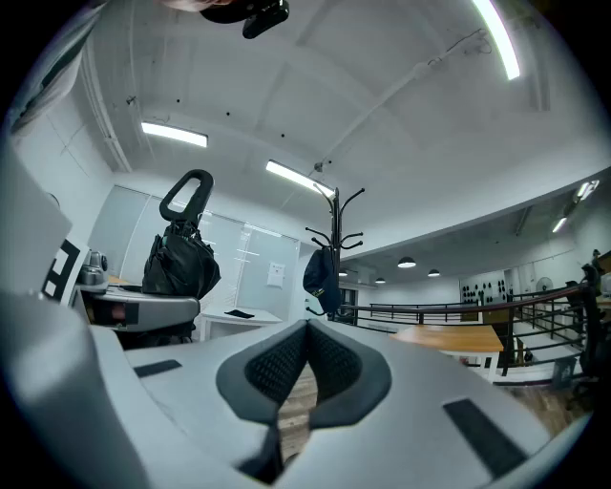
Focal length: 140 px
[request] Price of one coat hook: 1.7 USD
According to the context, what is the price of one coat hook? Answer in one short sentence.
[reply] One coat hook costs 1.7 USD.
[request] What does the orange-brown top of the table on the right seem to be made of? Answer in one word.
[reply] Wood
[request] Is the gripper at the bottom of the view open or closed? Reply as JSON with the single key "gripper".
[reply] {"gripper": "open"}
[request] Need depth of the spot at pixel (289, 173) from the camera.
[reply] 225 cm
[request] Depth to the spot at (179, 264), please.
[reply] 12 cm
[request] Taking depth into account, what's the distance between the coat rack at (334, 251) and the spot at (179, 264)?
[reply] 68 cm
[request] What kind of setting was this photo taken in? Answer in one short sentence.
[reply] It was taken indoors, in a large white-walled room that looks like an office or workshop.
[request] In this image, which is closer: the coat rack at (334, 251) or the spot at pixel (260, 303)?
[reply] the coat rack at (334, 251)
